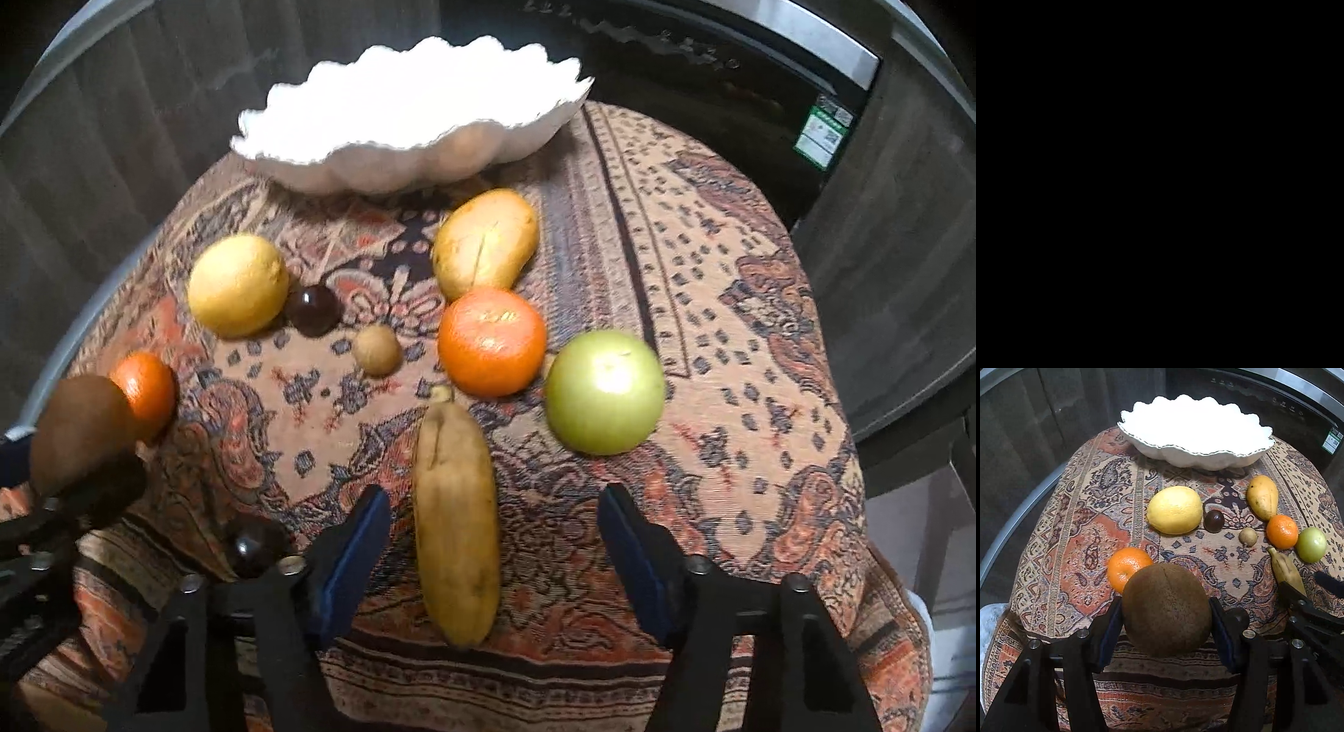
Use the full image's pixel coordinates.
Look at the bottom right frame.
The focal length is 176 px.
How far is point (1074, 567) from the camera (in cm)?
19.3
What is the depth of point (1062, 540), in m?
0.21
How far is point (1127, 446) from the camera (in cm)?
29.5
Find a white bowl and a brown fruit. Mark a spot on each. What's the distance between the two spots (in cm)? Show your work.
White bowl: pixel (1195, 439), depth ≈ 29.6 cm
Brown fruit: pixel (1166, 609), depth ≈ 8.8 cm
Offset across the image ≈ 27.2 cm
Depth offset = 29.6 − 8.8 = 20.8 cm
Straight-line distance = √(offset across the image² + depth offset²) = √(27.2² + 20.8²) = 34.2 cm
